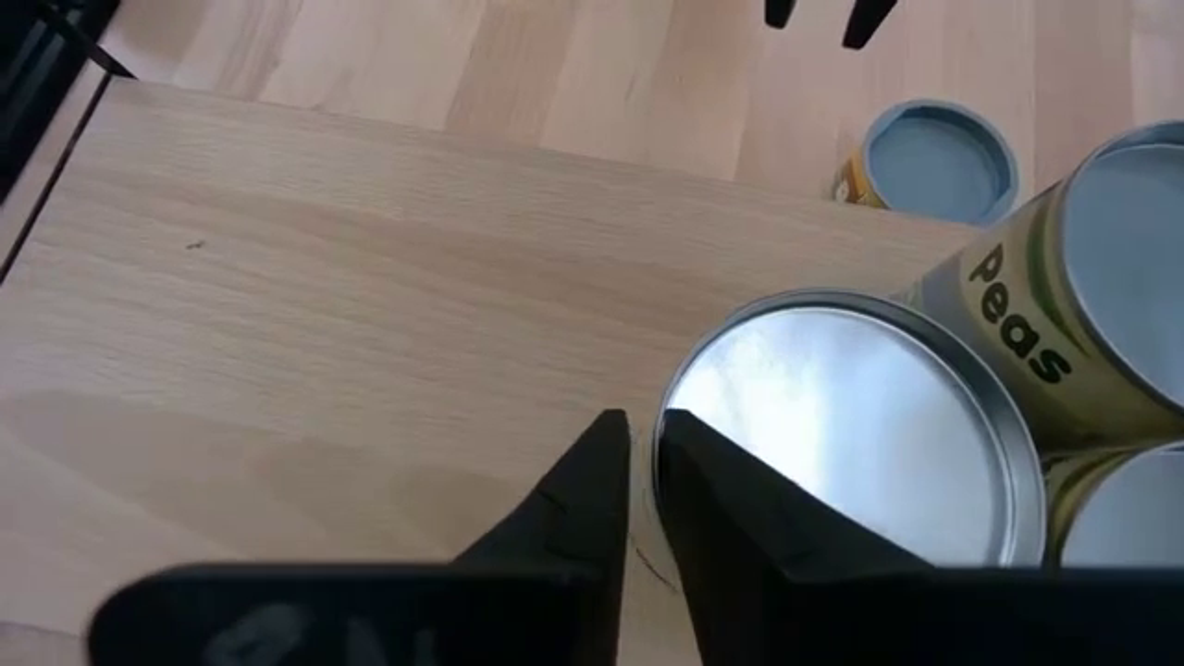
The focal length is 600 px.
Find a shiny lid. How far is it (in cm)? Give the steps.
Pixel: (833, 380)
Edges: (731, 322), (1044, 513)
Size in pixels = √((1044 − 731)² + (513 − 322)²) = 367 px
Actual size ≈ 6.2 cm
Distance from the camera = focal length × actual size / size in pixels = 600 × 6.2 / 367 = 10.1 cm
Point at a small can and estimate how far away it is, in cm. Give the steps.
Pixel: (931, 167)
Edges: (861, 146), (1016, 173)
Size in pixels = √((1016 − 861)² + (173 − 146)²) = 157 px
Actual size ≈ 6.5 cm
Distance from the camera = focal length × actual size / size in pixels = 600 × 6.5 / 157 = 24.8 cm
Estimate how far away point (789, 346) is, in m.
0.111
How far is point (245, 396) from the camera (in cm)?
20.4
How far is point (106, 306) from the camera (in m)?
0.212
